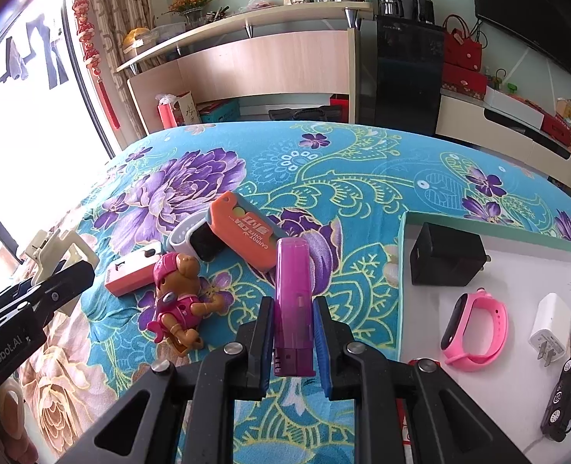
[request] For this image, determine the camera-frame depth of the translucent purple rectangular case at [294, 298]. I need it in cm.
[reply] 11.6 cm
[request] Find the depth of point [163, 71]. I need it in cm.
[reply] 115.1 cm
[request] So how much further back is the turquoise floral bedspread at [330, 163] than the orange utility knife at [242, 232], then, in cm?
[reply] 9.7 cm
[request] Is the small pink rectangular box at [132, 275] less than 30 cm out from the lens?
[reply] yes
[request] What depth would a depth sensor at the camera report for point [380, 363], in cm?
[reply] 6.5 cm
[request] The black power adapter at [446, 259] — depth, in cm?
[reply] 13.0 cm
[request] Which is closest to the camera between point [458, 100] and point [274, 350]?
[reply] point [274, 350]
